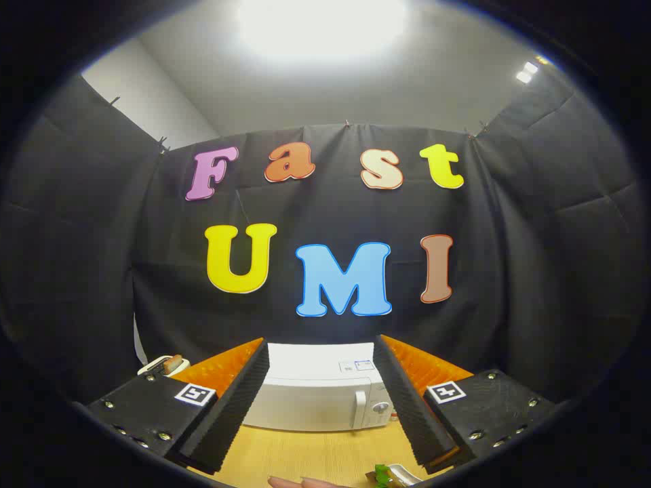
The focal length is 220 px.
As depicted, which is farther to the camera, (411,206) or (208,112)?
(208,112)

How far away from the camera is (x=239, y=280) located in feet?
2.544

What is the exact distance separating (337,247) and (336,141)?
1.912 ft

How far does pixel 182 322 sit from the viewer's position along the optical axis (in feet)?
2.432

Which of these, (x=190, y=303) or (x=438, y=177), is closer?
(x=190, y=303)

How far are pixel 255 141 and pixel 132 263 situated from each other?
91.7 cm

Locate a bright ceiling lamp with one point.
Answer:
(322, 26)

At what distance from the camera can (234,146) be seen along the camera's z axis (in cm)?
95.9

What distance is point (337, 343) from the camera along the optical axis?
71.8 cm

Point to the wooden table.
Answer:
(316, 457)

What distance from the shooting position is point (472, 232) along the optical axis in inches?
31.28

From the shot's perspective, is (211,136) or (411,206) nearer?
(411,206)

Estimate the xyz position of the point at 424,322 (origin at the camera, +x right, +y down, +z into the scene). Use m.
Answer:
(0.381, 0.341, 0.739)

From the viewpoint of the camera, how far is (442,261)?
77.5 centimetres

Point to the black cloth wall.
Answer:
[86,270]

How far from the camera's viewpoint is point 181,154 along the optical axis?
958mm

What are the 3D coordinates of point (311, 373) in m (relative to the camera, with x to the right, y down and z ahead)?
(-0.033, 0.360, 0.453)

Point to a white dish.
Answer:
(164, 367)

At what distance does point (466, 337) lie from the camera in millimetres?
714

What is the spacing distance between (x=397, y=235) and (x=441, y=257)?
206 mm

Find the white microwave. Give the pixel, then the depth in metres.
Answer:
(319, 396), 0.374 metres

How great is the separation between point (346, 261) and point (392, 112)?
2173mm
